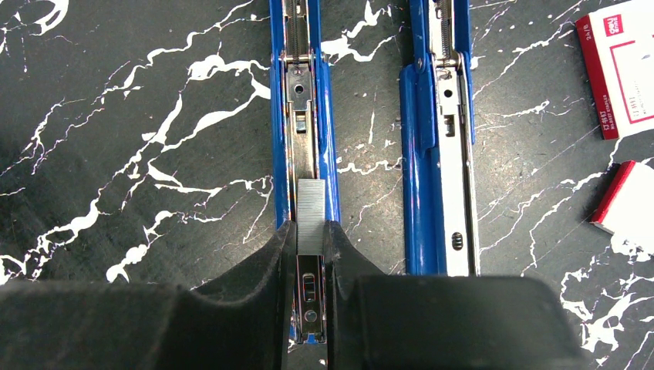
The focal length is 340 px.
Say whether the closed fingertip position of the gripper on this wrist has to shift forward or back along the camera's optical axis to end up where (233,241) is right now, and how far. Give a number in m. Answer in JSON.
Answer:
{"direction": "forward", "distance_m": 0.037}

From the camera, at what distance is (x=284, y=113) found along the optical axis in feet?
0.52

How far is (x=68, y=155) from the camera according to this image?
7.25 inches

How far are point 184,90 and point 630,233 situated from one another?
0.26 metres

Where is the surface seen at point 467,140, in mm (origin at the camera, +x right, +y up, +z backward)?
(66, 23, -158)

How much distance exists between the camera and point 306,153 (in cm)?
16.0

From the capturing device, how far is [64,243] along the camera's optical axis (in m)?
0.18

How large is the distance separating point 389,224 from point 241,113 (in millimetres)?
103

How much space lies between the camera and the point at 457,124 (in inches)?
6.29

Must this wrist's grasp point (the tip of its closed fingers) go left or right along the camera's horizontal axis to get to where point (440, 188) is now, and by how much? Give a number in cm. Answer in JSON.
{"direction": "right", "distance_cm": 6.2}

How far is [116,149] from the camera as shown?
0.18m

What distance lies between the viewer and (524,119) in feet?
0.61

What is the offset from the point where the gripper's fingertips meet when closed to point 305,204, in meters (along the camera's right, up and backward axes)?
(-0.002, 0.010, -0.003)

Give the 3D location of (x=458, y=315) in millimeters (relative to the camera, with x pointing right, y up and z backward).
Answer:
(13, -12, -32)

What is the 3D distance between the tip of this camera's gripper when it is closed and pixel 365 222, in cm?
4.7

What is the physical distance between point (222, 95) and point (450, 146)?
4.86 inches

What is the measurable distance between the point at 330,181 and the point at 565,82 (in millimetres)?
144

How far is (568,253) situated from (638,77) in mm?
101

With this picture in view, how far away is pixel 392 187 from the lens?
0.19 m

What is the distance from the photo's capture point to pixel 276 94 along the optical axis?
0.16 meters

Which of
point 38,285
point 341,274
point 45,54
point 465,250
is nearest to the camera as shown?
point 38,285

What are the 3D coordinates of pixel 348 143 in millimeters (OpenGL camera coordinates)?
(12, 25, -185)

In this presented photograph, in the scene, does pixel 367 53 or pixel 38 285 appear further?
pixel 367 53

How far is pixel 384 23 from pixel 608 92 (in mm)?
124

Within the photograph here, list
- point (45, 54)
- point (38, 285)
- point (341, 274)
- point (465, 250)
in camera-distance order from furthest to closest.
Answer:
point (45, 54)
point (465, 250)
point (341, 274)
point (38, 285)

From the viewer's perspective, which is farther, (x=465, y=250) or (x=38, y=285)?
(x=465, y=250)

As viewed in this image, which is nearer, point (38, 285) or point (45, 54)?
point (38, 285)
